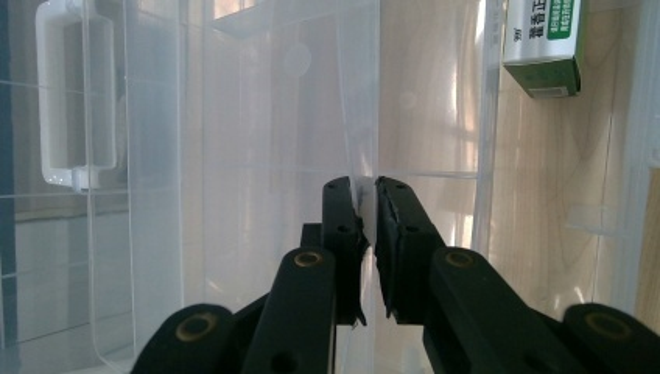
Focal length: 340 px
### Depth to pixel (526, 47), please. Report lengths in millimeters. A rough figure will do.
Approximately 146 mm.

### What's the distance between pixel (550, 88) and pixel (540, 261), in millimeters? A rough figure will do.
Approximately 116 mm.

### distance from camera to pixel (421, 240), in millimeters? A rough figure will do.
Approximately 78 mm.

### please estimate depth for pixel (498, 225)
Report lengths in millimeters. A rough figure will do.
Approximately 245 mm.

